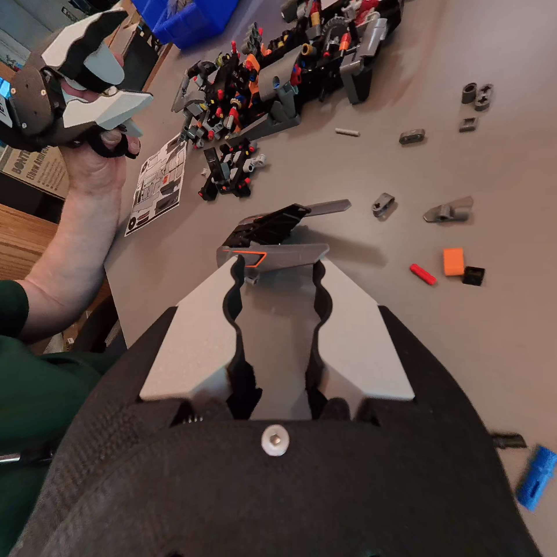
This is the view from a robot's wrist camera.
Q: Could you work out the distance between the red pin at (x=422, y=274) and pixel (x=30, y=514)?
A: I'd say 32.5 cm.
Q: Relative to the camera, is the small black sub-assembly at (x=229, y=175) nearer than pixel (x=168, y=153)?
A: yep
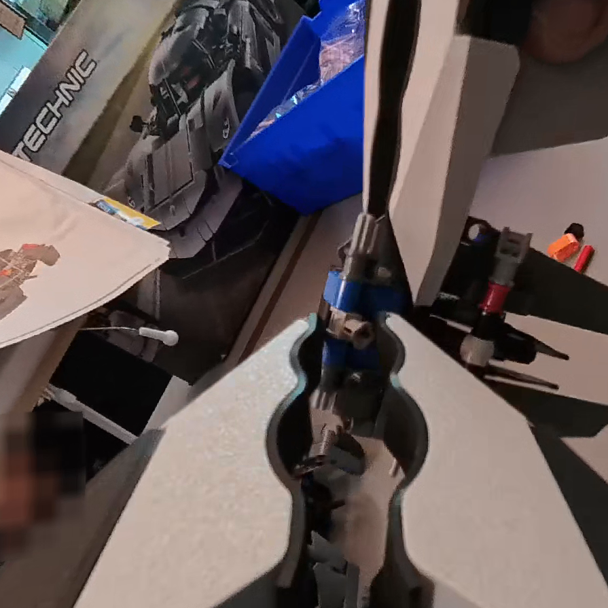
Q: Could you work out the distance between pixel (x=479, y=98) and pixel (x=161, y=316)?
A: I'd say 45.2 cm.
Q: Relative to the camera, is pixel (x=568, y=373) nearer than pixel (x=479, y=98)?
A: nope
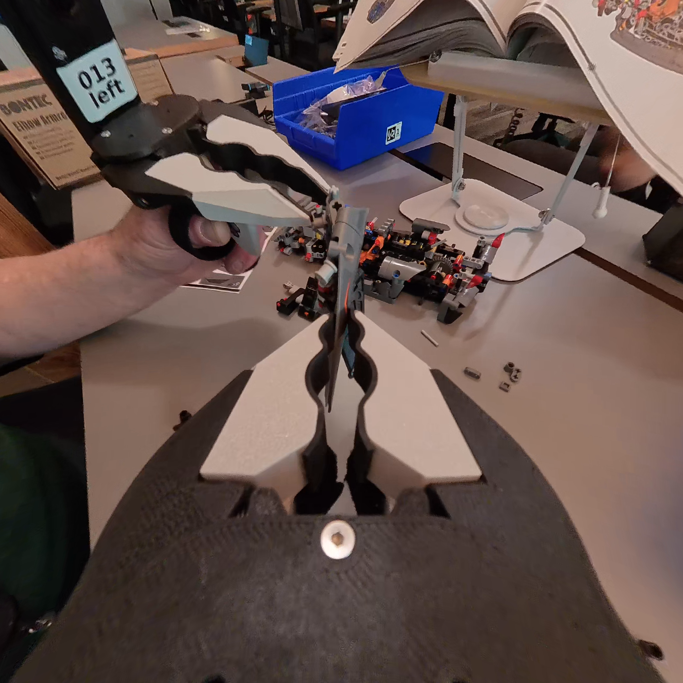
Q: Could you work out the distance between pixel (x=6, y=341) and the white label at (x=96, y=82)?
A: I'd say 24.9 cm.
Q: Relative to the camera, is pixel (x=414, y=460) nearer than the white label at (x=96, y=82)?
A: yep
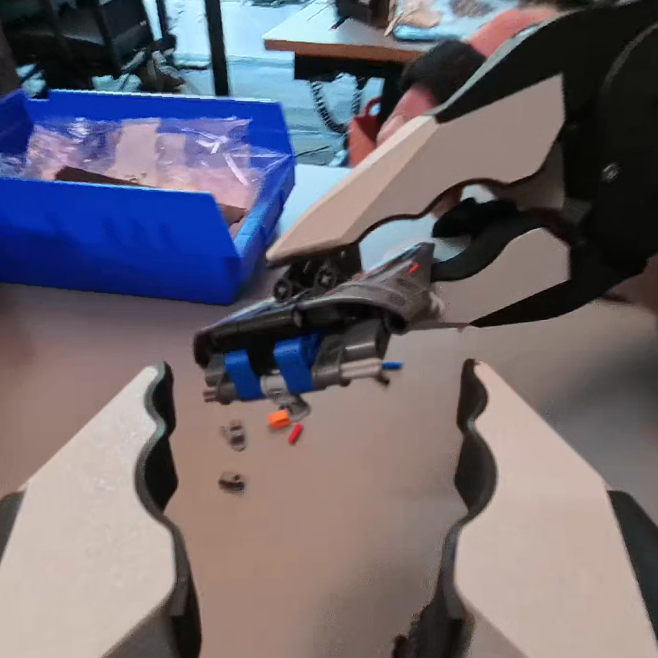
Q: Could you work out the distance between the tabletop at (x=72, y=366) and the blue bin at (x=72, y=224)?
A: I'd say 11.3 cm.
Q: Relative to the camera, is pixel (x=60, y=4) nearer than the tabletop at (x=72, y=366)?
A: nope
